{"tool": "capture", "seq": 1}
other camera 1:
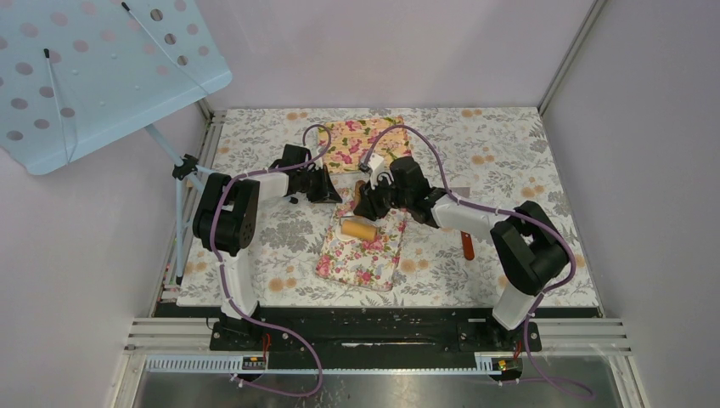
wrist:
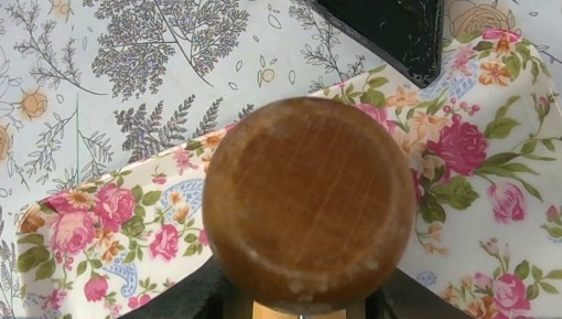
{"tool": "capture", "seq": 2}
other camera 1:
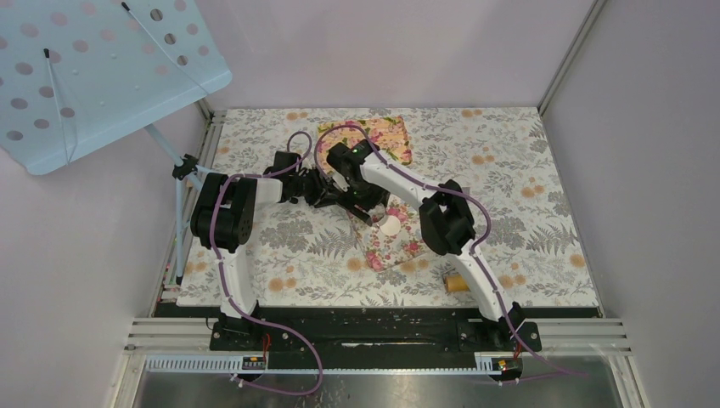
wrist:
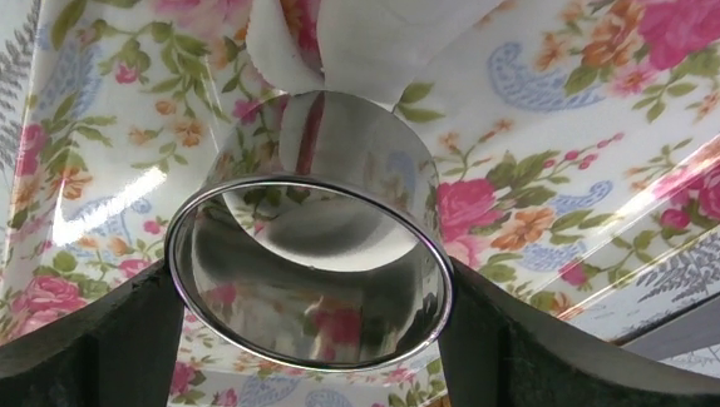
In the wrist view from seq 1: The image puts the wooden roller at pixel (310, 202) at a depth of 8.5 centimetres.
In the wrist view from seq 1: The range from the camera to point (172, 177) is 27.4 centimetres.
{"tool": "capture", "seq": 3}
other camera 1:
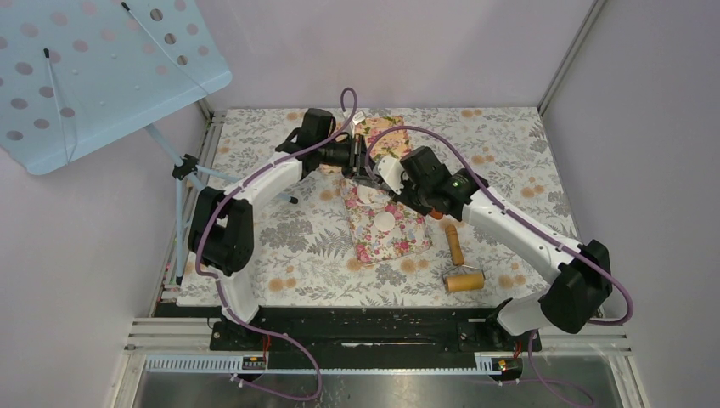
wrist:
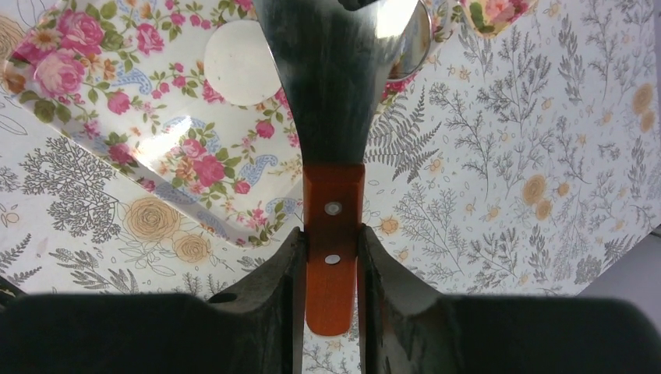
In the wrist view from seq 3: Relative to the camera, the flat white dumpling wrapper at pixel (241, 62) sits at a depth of 25.6 centimetres.
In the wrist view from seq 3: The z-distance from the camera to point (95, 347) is 3.1 centimetres.
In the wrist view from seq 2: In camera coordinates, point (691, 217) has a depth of 19.8 centimetres.
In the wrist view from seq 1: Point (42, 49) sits 32.6 centimetres from the camera.
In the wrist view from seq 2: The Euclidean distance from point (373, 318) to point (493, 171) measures 6.1 centimetres.
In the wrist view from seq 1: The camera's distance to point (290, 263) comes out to 8.3 centimetres.
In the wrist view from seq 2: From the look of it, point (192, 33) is 12.1 centimetres from the camera.
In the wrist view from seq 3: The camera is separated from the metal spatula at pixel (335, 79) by 10.0 centimetres.
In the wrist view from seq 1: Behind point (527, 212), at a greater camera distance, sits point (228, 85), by 6.5 centimetres.
